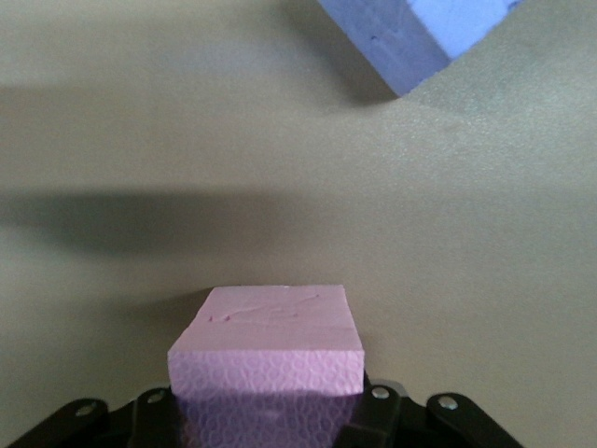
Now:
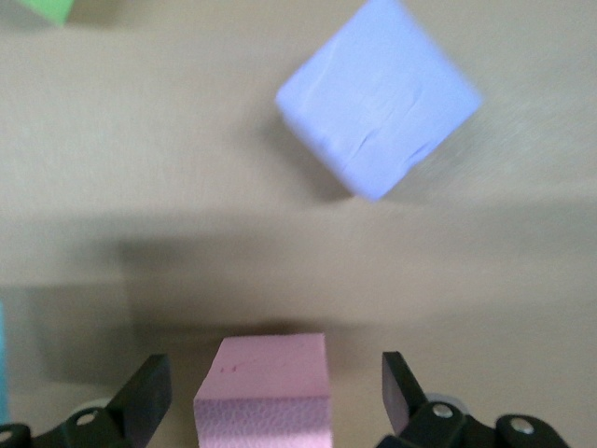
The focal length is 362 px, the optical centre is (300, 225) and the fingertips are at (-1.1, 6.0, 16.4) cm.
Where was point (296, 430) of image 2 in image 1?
[313, 396]
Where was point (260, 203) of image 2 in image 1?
[271, 104]
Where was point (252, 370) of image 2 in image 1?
[251, 320]
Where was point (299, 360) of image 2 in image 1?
[314, 312]
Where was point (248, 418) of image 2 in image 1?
[247, 378]
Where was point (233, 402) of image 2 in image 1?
[225, 356]
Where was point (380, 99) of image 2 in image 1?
out of view
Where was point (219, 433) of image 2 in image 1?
[205, 399]
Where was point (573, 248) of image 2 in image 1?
out of view
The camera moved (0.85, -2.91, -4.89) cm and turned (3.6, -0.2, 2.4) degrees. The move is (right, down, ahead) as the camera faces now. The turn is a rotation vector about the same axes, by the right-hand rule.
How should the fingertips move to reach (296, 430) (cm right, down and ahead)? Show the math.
Same point in image 1: (313, 396)
Lens distortion: small
Corrected for the turn = (313, 396) rotated by (-3.6, 0.2, -2.4) degrees = (323, 424)
Disparity in x = 323 − 296 = 27 px
Pixels from centre = 323 − 300 = 23 px
Depth = (focal length × move right − pixels from centre × move ahead) ÷ disparity = (362 × 0.85 − 23 × (-4.89)) ÷ 27 = (307.7 − (-112.47)) ÷ 27 = 420.17 ÷ 27 = 15.6 cm
Right of the camera = (x − centre x) × depth ÷ focal length = (296 − 300) × 15.6 ÷ 362 = -0.2 cm
Down from the camera = (y − centre y) × depth ÷ focal length = (430 − 225) × 15.6 ÷ 362 = 8.8 cm
Offset = (right, down, depth) − fingertips = (-0.2, 8.8, 15.6) − (-1.1, 6.0, 16.4) = (0.9, 2.8, -0.8) cm
Is that point where the fingertips would close? no
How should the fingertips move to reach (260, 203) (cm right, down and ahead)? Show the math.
Same point in image 1: (271, 104)
Lens distortion: small
Corrected for the turn = (271, 104) rotated by (-3.6, 0.2, -2.4) degrees = (268, 130)
Disparity in y = 130 − 203 = -73 px
Pixels from centre = 130 − 225 = -95 px
Depth = (focal length × move down − pixels from centre × move ahead) ÷ disparity = (362 × (-2.91) − (-95) × (-4.89)) ÷ (-73) = (-1053.42 − 464.55) ÷ (-73) = -1517.97 ÷ (-73) = 20.8 cm
Right of the camera = (x − centre x) × depth ÷ focal length = (260 − 300) × 20.8 ÷ 362 = -2.3 cm
Down from the camera = (y − centre y) × depth ÷ focal length = (203 − 225) × 20.8 ÷ 362 = -1.3 cm
Offset = (right, down, depth) − fingertips = (-2.3, -1.3, 20.8) − (-1.1, 6.0, 16.4) = (-1.2, -7.3, 4.4) cm
Is that point where the fingertips would close? no
